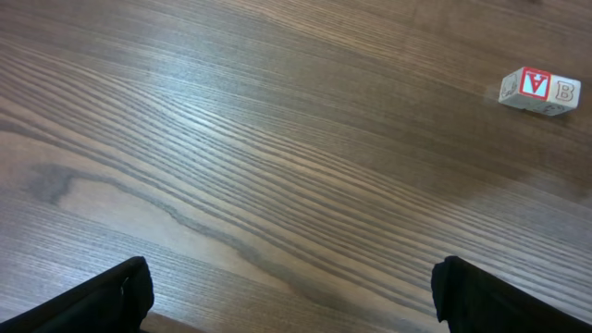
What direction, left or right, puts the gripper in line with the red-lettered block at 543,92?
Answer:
The red-lettered block at 543,92? right.
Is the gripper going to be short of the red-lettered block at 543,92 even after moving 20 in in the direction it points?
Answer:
No.
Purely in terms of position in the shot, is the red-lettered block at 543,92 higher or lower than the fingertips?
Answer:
The red-lettered block at 543,92 is higher in the shot.
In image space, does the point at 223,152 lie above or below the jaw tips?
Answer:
In the image, the point at 223,152 is above the jaw tips.
